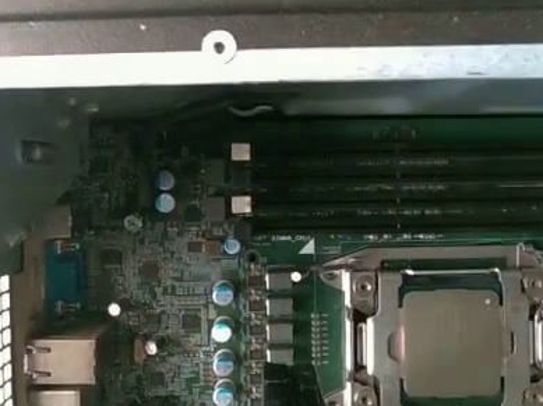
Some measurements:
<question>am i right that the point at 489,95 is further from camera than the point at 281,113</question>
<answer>nope</answer>
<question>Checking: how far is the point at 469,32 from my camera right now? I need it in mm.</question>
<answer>80 mm</answer>
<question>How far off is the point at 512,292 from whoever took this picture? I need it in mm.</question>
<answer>225 mm</answer>
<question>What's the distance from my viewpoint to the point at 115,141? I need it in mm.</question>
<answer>228 mm</answer>
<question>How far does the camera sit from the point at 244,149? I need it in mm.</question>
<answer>210 mm</answer>
